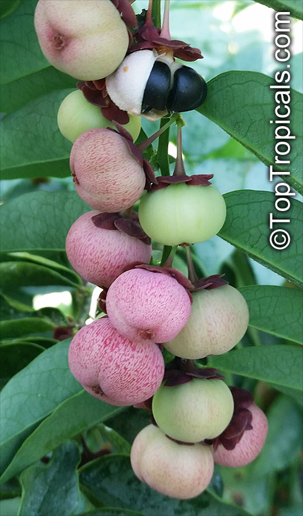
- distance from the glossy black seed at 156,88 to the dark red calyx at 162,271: 0.03 m
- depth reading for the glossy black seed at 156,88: 0.16 m
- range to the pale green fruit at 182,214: 0.16 m
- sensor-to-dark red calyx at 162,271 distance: 0.16 m
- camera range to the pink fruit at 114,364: 0.16 m
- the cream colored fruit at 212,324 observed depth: 0.16 m
